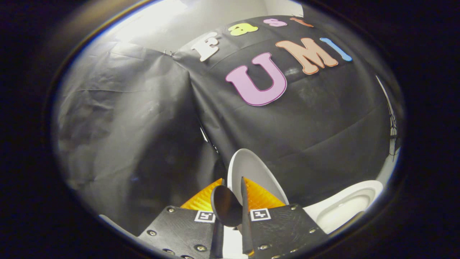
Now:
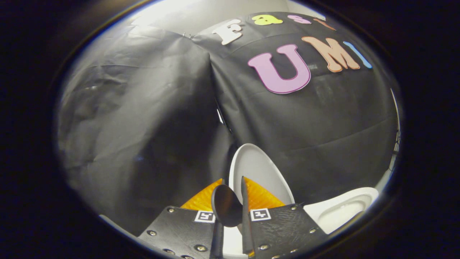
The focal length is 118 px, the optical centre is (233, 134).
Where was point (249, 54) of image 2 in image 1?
[226, 69]
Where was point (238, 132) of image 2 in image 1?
[222, 149]
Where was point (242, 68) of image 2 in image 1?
[220, 83]
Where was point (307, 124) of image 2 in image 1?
[289, 131]
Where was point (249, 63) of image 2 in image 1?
[227, 78]
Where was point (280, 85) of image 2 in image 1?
[258, 97]
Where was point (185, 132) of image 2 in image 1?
[172, 154]
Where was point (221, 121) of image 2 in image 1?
[205, 139]
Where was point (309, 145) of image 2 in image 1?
[294, 151]
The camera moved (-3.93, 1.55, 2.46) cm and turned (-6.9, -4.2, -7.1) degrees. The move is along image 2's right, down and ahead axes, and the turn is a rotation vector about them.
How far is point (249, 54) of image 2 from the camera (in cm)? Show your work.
In image 1: (226, 69)
Lens distortion: too large to triangulate
Depth by eye ≈ 55.5 cm
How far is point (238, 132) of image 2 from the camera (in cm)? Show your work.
In image 1: (222, 149)
Lens distortion: small
With the camera's turn undone = (222, 149) rotated by (6.9, 4.2, 7.1) degrees = (230, 134)
Disparity in x = 230 − 238 = -8 px, too small to triangulate
Depth by eye ≈ 58.6 cm
